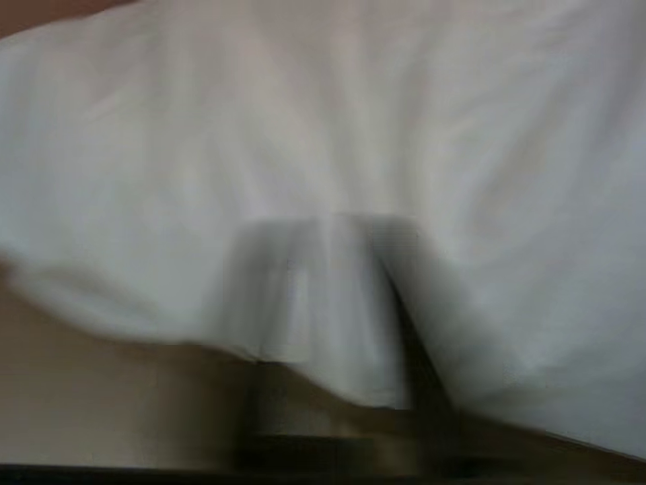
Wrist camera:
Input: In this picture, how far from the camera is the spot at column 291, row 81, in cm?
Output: ~43.9 cm
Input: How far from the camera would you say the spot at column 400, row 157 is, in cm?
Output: ~38.7 cm
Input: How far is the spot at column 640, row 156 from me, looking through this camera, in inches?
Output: ~12.3 in
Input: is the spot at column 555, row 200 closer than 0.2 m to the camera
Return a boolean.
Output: false
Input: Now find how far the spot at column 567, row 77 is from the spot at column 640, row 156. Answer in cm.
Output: ~13.8 cm
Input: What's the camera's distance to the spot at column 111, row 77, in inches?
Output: ~18.4 in
